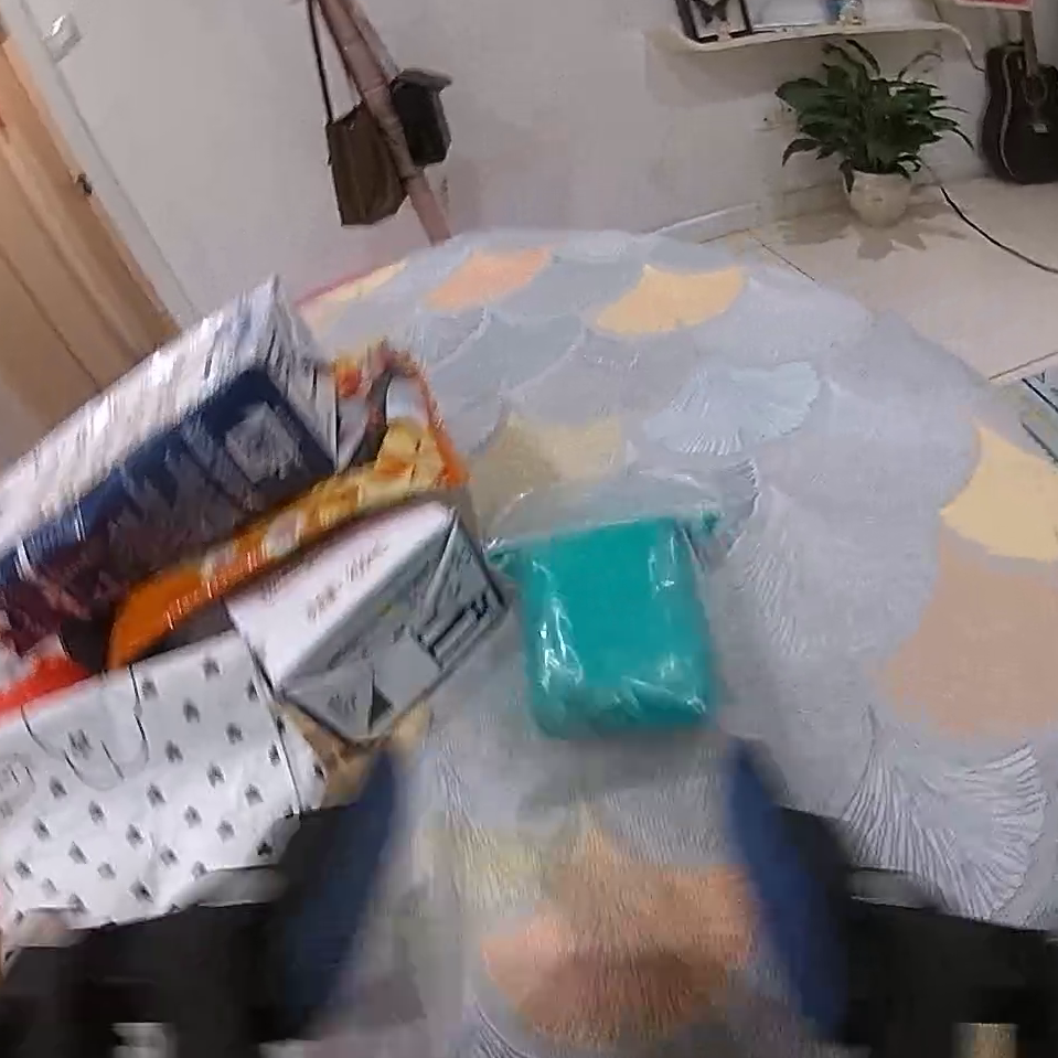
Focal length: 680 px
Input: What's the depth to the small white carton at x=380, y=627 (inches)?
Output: 5.9 inches
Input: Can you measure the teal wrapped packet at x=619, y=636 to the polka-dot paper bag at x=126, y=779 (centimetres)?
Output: 11.1 centimetres
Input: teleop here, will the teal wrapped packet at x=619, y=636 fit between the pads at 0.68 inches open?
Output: no
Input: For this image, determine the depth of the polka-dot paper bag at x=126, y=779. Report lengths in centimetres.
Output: 12.1 centimetres
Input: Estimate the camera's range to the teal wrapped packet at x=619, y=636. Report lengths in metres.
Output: 0.131 metres
